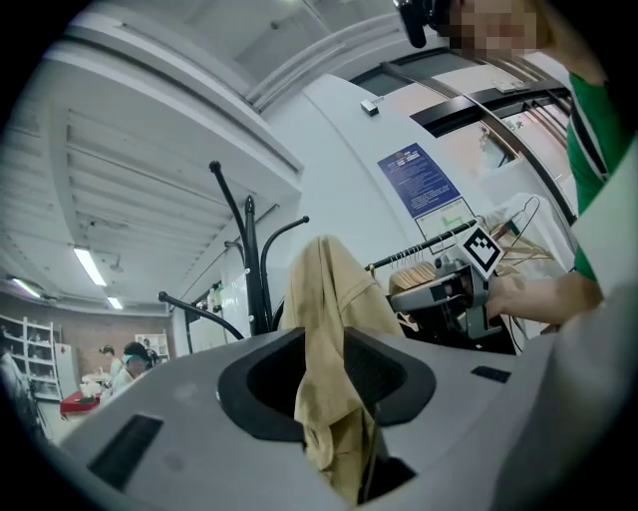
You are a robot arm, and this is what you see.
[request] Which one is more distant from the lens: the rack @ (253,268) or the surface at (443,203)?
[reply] the surface at (443,203)
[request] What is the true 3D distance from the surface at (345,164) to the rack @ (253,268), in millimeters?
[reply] roughly 1066 mm
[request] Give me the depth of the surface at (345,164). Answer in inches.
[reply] roughly 40.3 in
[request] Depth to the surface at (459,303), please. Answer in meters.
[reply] roughly 0.167 m
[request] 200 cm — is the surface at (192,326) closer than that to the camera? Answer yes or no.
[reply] yes
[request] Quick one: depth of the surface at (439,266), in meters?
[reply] roughly 0.229 m
